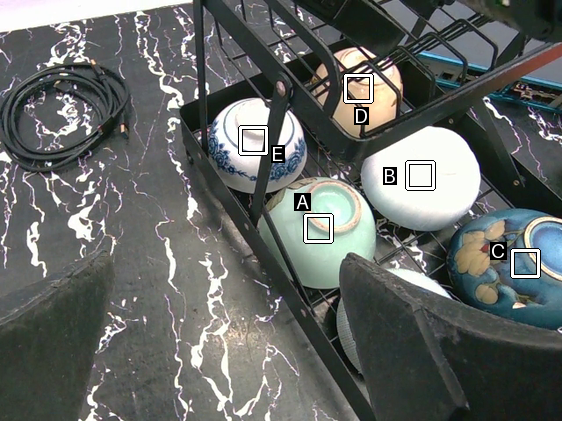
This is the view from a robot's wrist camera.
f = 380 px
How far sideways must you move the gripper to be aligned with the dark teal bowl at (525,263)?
0.252 meters to the right
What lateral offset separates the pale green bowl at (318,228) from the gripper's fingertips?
0.079 meters to the right
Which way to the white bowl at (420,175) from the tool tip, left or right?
right
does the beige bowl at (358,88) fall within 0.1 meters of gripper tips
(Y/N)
N
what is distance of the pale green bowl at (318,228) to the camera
0.333 meters
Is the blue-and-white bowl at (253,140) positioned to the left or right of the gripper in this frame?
right
